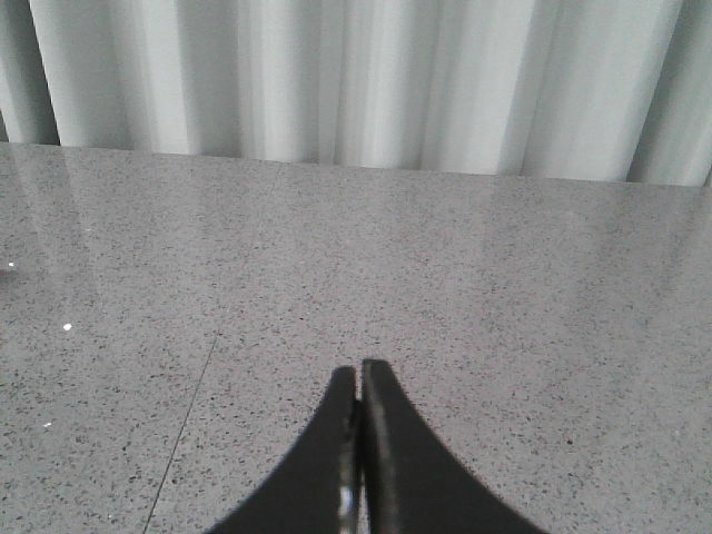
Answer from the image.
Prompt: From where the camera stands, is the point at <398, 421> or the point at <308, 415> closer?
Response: Between the point at <398, 421> and the point at <308, 415>, the lens is nearest to the point at <398, 421>.

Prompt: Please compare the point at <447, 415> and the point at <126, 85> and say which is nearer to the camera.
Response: Of the point at <447, 415> and the point at <126, 85>, the shallower in depth is the point at <447, 415>.

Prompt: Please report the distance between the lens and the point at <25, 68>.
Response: The image puts the point at <25, 68> at a depth of 65.7 centimetres.

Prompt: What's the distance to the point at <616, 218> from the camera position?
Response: From where the picture was taken, the point at <616, 218> is about 61.3 centimetres away.

